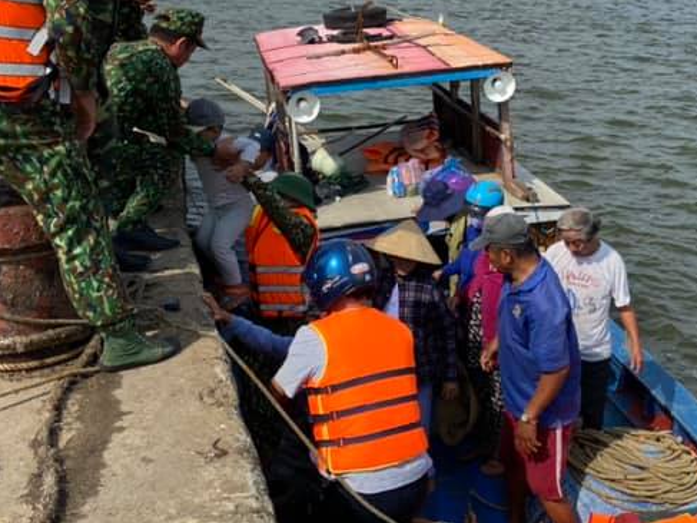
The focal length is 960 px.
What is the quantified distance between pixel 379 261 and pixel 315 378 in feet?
2.65

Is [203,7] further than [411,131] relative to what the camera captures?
Yes

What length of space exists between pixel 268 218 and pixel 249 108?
1193 centimetres

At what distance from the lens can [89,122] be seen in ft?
11.8

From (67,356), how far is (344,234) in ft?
11.3

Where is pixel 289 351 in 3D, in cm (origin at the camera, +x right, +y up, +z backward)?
(-22, -34, -369)

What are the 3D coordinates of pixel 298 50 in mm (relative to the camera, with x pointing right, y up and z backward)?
(-460, 1946, -8842)

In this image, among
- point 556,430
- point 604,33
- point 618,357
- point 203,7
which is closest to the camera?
point 556,430

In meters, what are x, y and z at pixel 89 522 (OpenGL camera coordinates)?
(-0.81, -0.82, -3.06)

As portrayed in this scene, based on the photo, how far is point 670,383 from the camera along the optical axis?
5.91 m

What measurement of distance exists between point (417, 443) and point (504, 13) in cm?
2757

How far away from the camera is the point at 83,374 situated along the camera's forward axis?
13.0 feet

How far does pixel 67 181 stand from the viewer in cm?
355

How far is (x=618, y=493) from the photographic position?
199 inches

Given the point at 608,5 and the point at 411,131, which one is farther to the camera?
the point at 608,5

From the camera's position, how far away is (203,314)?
4648 millimetres

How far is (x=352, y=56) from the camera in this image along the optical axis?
822 cm

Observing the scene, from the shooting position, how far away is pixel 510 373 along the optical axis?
4487 mm

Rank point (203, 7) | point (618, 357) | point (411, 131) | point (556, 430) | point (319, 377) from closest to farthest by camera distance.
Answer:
point (319, 377) → point (556, 430) → point (618, 357) → point (411, 131) → point (203, 7)

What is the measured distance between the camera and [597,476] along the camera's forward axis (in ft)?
17.0

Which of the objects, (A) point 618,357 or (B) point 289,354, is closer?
(B) point 289,354

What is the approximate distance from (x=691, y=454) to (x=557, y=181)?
8283mm

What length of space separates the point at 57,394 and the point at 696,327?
273 inches
